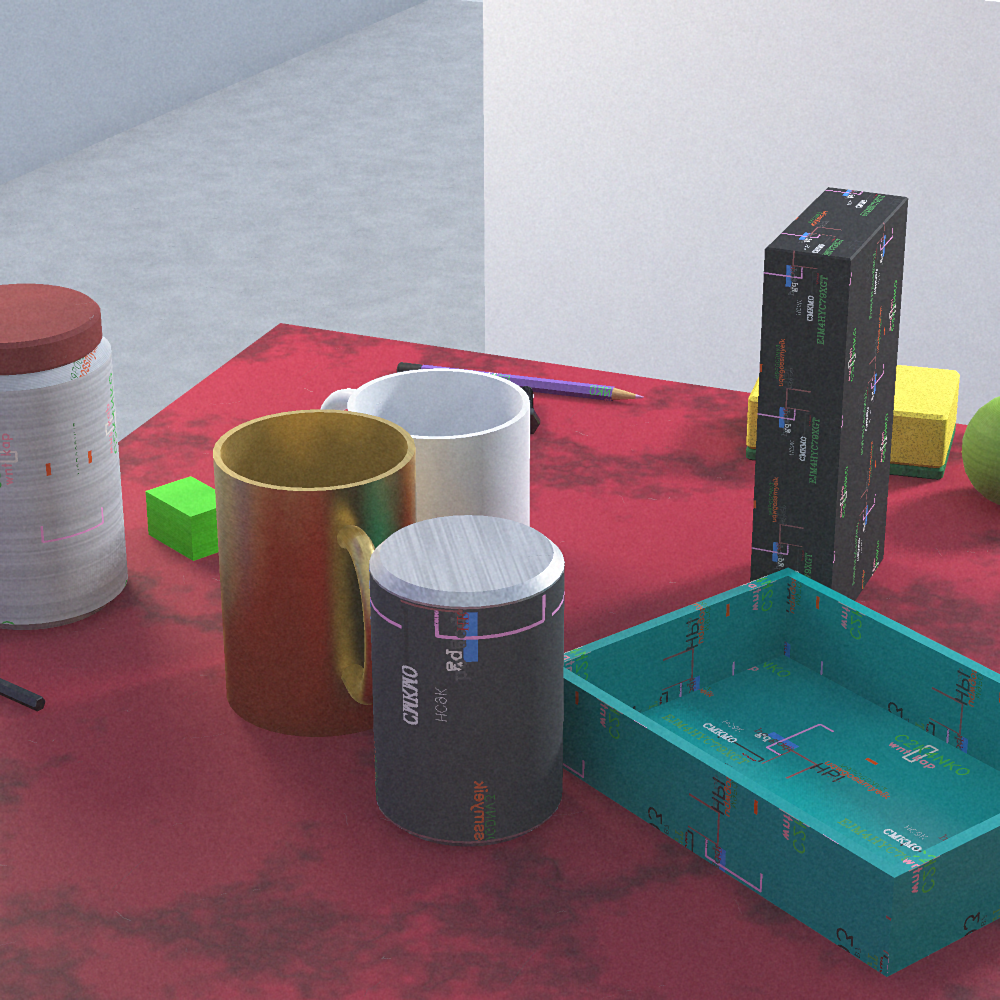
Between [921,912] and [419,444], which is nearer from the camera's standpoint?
[921,912]

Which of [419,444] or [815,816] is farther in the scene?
[419,444]

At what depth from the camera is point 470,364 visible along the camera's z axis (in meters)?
1.41

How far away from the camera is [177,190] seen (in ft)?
15.58

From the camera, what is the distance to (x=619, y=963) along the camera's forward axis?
2.929 ft

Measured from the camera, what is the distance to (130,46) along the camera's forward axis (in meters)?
5.07

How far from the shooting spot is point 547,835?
96.9 centimetres

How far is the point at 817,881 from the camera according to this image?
90.2 centimetres

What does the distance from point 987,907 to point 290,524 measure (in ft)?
1.01

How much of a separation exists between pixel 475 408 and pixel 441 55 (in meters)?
4.54

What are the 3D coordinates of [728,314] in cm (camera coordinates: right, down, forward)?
(15.9, -12.9, 174.0)

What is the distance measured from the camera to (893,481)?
126.7 cm

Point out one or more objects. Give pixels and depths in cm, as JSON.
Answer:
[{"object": "tray", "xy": [815, 742], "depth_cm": 102.7}, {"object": "box", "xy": [828, 389], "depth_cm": 106.3}]

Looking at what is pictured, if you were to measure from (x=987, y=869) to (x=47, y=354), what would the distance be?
45.2 cm

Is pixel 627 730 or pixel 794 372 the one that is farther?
pixel 794 372

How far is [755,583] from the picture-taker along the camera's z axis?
107.2 centimetres

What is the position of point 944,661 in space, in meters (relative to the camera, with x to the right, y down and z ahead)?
(0.180, 0.066, 1.014)

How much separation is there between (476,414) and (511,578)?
283 millimetres
